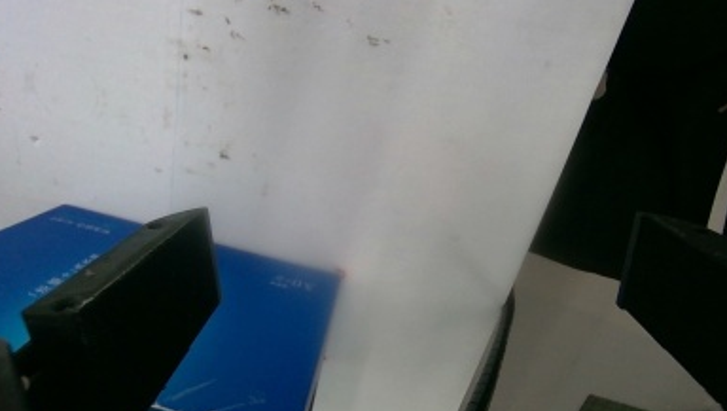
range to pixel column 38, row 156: 34 centimetres
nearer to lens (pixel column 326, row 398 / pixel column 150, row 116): pixel column 150, row 116
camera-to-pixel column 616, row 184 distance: 42 centimetres
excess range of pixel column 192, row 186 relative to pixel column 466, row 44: 6 centimetres
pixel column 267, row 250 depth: 36 centimetres
